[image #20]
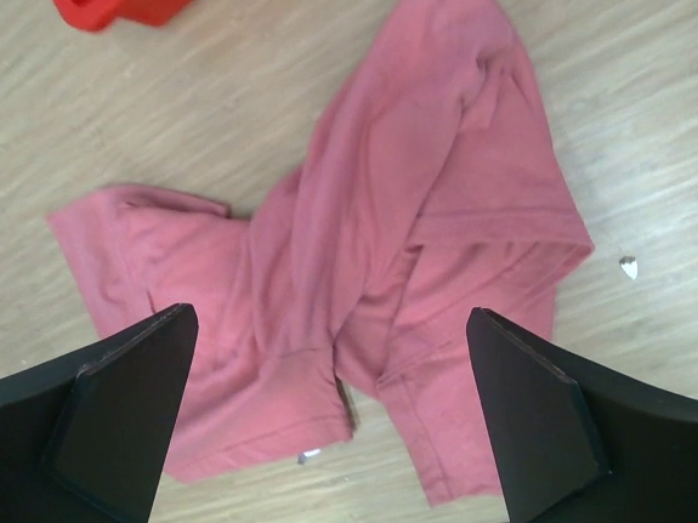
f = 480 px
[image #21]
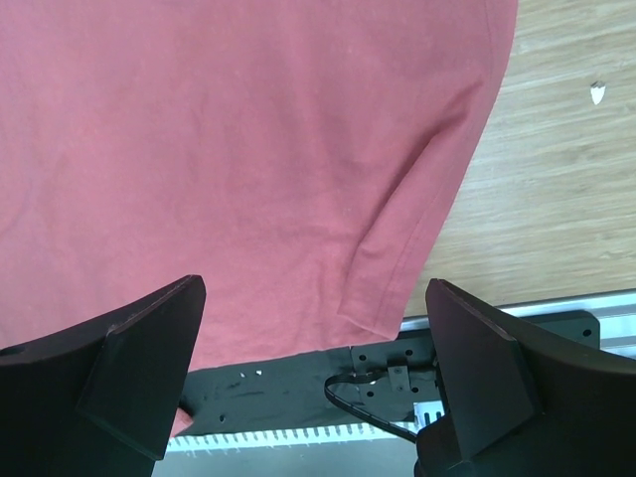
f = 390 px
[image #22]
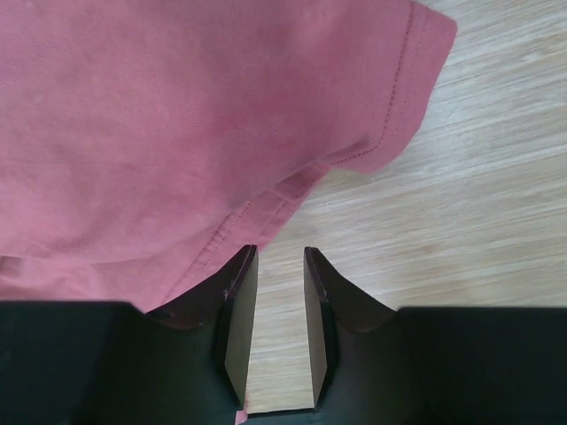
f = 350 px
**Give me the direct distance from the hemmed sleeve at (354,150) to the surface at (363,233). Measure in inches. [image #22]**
~1.9 inches

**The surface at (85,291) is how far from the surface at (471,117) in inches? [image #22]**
~9.9 inches

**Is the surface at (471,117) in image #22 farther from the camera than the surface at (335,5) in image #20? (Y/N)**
N

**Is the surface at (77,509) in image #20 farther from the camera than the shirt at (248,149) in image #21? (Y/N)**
N

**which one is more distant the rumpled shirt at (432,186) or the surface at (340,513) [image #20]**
The surface at (340,513)

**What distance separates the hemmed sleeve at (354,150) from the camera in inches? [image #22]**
~6.4 inches

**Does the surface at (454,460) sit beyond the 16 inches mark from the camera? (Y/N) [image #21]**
N

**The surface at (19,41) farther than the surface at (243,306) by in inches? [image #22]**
~2.0 inches

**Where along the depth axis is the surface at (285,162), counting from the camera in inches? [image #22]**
~6.7 inches

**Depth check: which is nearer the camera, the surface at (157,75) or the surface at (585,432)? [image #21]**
The surface at (585,432)

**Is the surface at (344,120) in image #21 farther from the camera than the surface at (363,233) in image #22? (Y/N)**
Y

